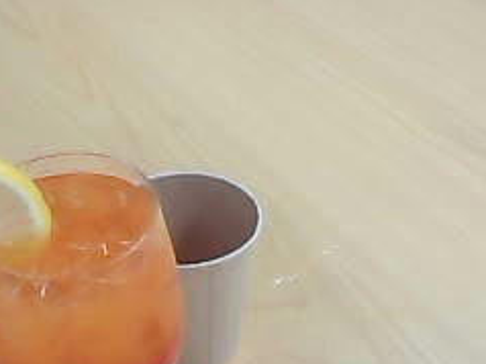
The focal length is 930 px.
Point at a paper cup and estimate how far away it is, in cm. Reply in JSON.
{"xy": [213, 213], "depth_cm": 49.8}
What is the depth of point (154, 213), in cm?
31.4
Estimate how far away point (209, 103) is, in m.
0.70
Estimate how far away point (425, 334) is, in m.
0.52
